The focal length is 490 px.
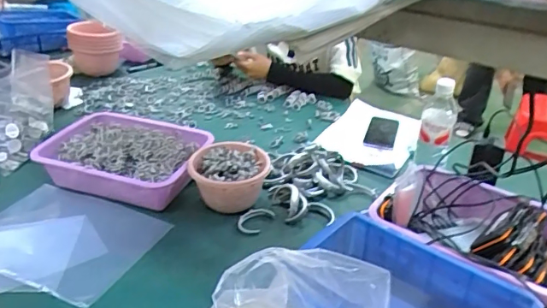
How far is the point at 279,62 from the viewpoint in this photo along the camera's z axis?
1419 millimetres

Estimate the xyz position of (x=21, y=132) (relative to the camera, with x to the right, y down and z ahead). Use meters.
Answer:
(-0.544, -0.047, 1.052)

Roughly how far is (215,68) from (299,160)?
54.8 centimetres

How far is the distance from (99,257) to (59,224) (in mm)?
113

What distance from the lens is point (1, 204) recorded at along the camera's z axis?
92.6cm

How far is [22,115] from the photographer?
104.8 cm

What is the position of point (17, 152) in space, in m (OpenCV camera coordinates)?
(-0.533, -0.003, 1.012)

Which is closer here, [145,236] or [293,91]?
[145,236]

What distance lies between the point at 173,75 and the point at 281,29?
1091 millimetres

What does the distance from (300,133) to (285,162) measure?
18.0 cm

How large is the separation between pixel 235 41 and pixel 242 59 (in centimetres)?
96.6

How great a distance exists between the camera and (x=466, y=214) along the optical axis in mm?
857

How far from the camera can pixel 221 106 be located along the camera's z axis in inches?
50.28

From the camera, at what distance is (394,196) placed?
787 millimetres

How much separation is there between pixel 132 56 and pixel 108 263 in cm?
78.1

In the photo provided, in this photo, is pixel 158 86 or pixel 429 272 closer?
pixel 429 272

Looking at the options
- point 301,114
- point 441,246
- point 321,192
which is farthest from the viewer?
point 301,114

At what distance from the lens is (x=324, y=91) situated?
1.33 metres

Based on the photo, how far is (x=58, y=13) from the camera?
1587mm

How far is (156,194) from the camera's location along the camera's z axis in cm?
85.8

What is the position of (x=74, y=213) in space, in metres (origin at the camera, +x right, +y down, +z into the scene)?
(-0.357, 0.107, 0.874)

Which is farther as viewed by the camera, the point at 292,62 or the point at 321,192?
the point at 292,62

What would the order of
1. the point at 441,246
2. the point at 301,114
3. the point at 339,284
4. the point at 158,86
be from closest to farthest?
the point at 339,284 → the point at 441,246 → the point at 301,114 → the point at 158,86
